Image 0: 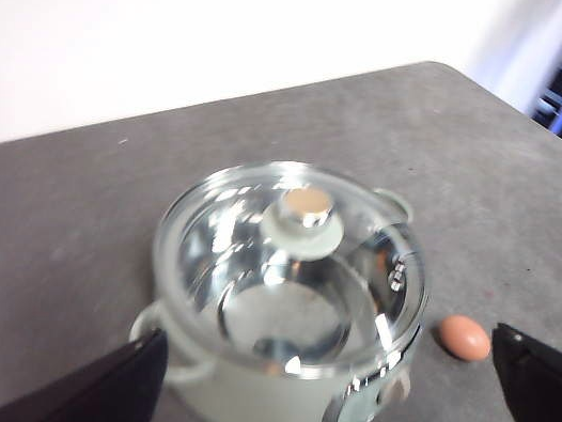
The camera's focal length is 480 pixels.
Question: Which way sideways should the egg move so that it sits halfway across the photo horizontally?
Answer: Left

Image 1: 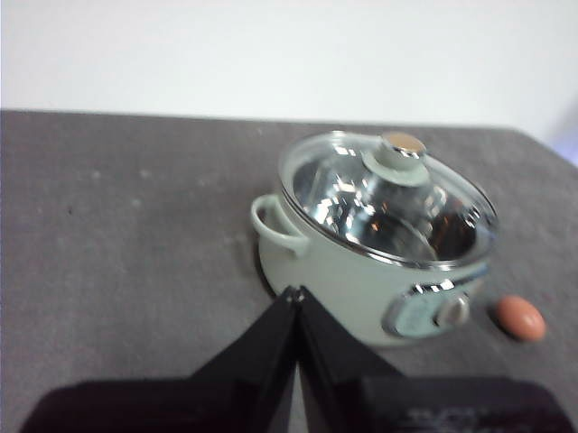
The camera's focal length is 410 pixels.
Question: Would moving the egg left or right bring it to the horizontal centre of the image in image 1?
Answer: Left

